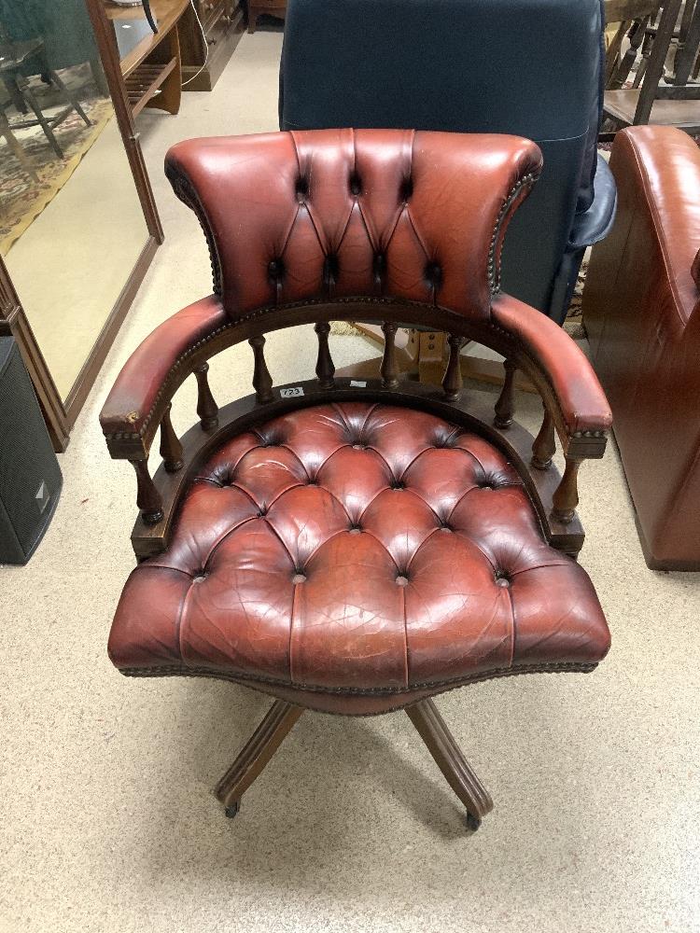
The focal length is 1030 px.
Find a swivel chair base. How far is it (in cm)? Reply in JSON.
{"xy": [416, 716], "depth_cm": 133.1}
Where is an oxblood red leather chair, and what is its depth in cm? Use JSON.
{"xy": [343, 466], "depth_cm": 133.1}
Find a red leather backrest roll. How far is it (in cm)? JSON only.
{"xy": [356, 214], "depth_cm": 131.6}
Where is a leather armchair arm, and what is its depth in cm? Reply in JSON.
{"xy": [156, 377], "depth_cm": 119.5}
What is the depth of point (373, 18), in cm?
145.3
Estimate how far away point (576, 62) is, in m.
1.445
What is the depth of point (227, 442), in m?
1.381
